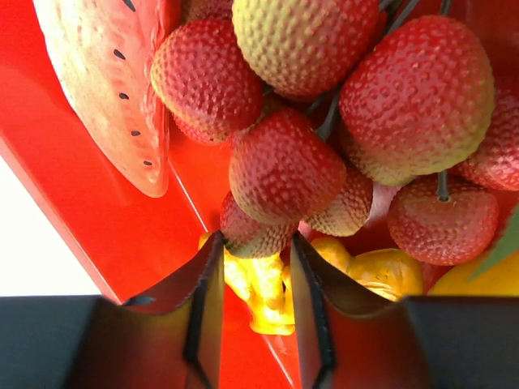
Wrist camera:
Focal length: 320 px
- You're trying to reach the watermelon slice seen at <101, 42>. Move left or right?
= left
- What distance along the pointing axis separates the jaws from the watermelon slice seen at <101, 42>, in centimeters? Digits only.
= 4.3
